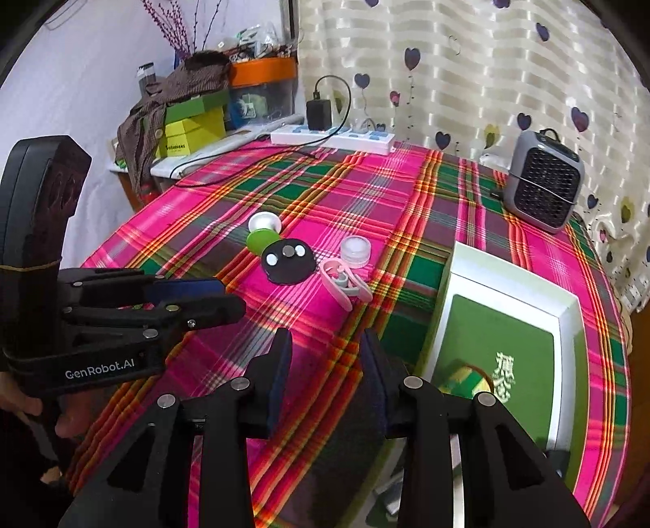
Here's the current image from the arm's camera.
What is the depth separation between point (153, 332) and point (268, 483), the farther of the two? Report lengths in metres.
Around 0.024 m.
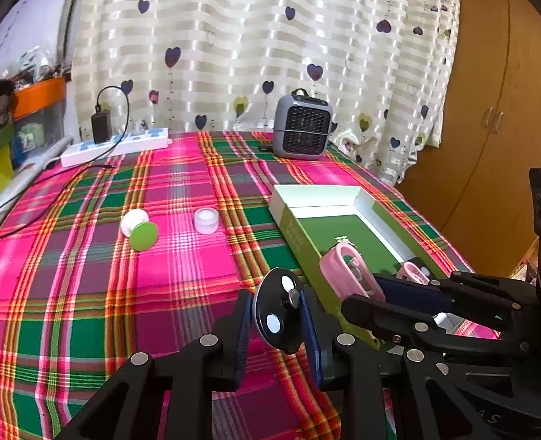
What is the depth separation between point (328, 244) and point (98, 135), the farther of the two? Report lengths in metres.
Around 0.099 m.
